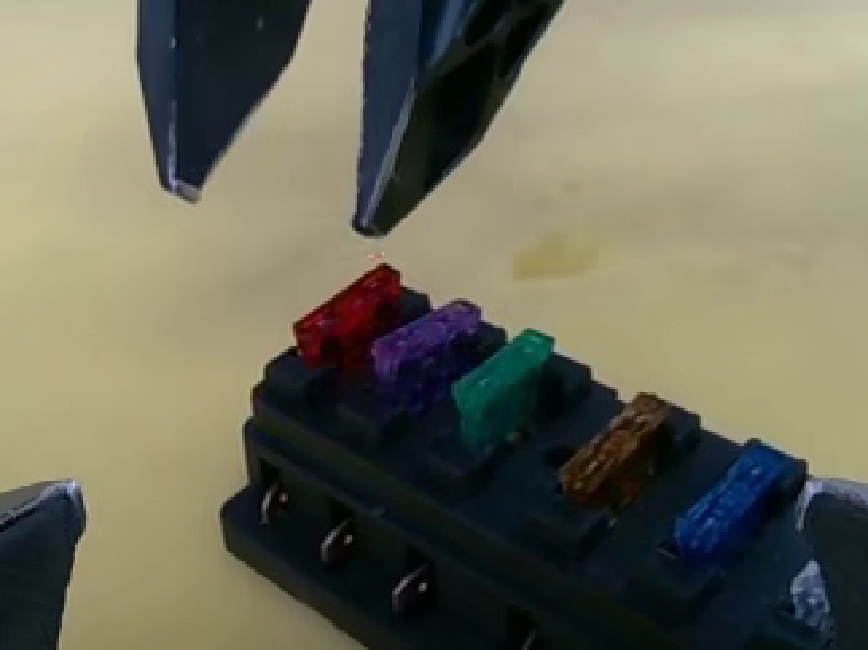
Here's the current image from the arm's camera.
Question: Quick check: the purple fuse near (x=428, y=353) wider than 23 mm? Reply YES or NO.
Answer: NO

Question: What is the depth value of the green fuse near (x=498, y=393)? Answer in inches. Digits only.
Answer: 5.9

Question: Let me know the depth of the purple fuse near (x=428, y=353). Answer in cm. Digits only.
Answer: 15.8

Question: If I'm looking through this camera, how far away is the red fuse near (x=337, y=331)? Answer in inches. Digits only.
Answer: 6.4

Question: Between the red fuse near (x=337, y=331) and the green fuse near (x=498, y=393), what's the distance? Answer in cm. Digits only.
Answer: 2.8

